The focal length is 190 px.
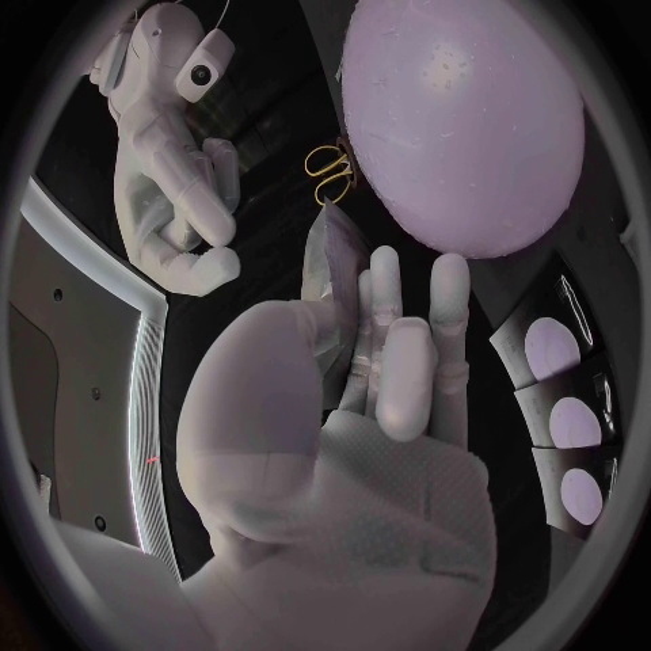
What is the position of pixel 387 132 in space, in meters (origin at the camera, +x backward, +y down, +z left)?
(-0.063, -0.072, -0.027)

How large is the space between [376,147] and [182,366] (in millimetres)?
1374

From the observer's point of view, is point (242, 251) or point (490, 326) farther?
point (242, 251)

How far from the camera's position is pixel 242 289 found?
2.989 feet

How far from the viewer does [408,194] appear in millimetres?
79

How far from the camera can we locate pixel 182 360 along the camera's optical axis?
1001 millimetres

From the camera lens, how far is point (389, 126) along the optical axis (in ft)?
0.199

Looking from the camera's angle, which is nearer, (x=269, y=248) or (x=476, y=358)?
(x=476, y=358)

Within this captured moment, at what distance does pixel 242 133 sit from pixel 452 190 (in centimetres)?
117.0

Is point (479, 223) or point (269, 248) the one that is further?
point (269, 248)

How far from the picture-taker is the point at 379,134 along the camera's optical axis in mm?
68

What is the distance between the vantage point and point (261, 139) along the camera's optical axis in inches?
30.77

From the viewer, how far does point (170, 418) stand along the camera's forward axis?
0.924 meters

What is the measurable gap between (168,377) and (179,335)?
268 mm

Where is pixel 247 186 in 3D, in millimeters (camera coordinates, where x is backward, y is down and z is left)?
(-985, -726, 514)

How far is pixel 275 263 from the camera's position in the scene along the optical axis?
0.862 metres

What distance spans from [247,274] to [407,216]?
977 millimetres
